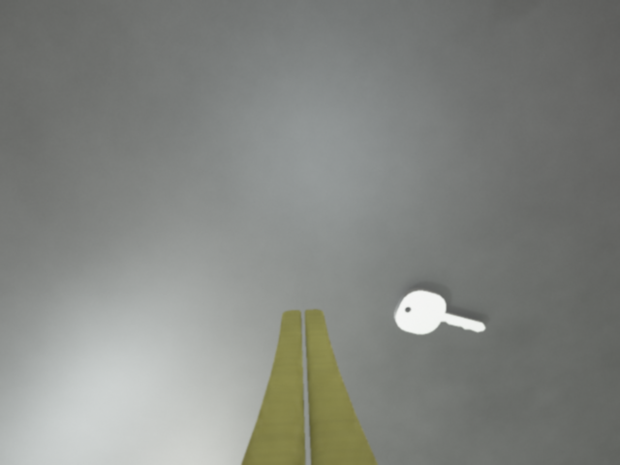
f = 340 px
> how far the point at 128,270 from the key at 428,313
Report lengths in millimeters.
164 mm
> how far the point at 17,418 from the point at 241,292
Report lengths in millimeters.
162 mm
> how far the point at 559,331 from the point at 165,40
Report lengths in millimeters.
261 mm
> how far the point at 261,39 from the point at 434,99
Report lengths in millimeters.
82 mm
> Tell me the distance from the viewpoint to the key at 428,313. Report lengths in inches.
7 in
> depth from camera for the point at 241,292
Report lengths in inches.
7 in
